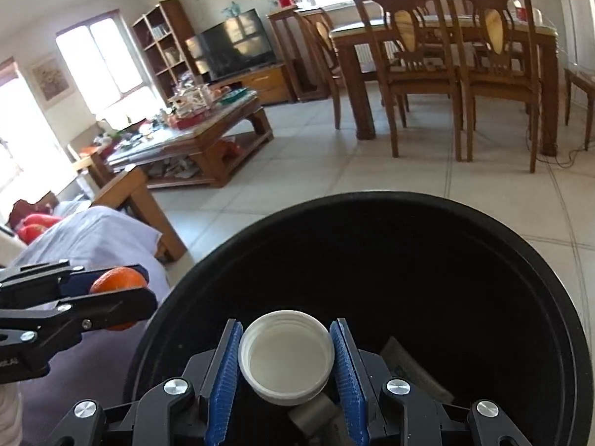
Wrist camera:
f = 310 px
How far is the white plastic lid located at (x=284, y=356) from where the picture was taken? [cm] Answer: 11.2
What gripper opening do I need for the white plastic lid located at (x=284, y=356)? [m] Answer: 0.036
